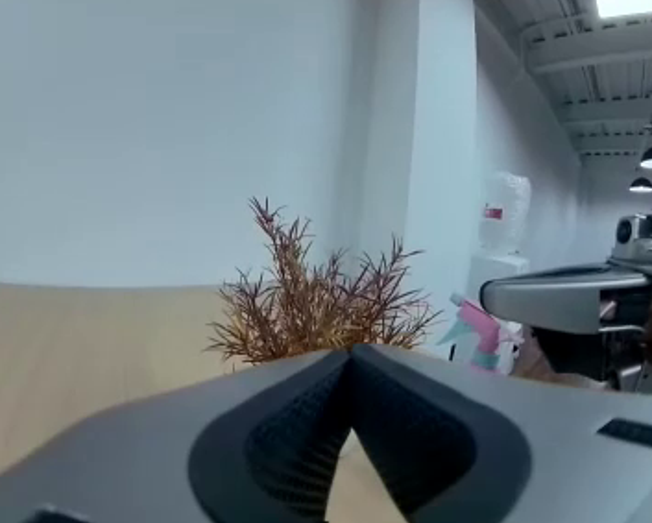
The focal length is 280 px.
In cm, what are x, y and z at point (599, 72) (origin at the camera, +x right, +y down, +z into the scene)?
(340.6, -221.1, 199.5)

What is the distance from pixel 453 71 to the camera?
1068 mm

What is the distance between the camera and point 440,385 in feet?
0.244

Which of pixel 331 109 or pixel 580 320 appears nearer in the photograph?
pixel 580 320

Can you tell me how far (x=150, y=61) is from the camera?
0.648 m

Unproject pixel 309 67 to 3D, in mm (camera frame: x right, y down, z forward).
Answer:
(-81, -756, 932)

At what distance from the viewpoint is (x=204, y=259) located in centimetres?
91.3

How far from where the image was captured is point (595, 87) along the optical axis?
87.86 inches

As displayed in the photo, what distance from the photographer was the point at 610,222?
3209mm

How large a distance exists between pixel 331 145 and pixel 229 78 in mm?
473

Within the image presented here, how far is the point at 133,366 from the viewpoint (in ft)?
1.611

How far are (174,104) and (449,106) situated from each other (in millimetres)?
1148

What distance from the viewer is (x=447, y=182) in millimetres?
1170

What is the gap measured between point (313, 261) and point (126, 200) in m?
0.711

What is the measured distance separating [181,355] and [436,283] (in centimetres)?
108.8

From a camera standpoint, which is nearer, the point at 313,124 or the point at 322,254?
the point at 313,124

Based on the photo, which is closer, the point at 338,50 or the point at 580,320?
the point at 580,320
